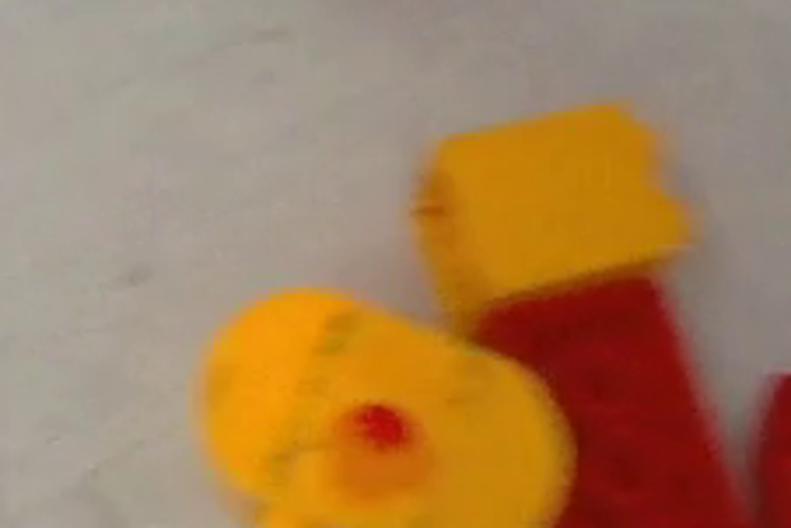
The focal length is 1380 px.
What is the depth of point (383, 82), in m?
0.287
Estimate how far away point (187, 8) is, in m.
0.290
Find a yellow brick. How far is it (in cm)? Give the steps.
Position in the image: (551, 201)
Edge pixels: (423, 243), (662, 165)
Apparent span = √((662 − 423)² + (243 − 165)²) = 251 px
Real span ≈ 4.6 cm
Depth = focal length × real span / apparent span = 1380 × 4.6 / 251 = 25.3 cm
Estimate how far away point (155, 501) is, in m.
0.253
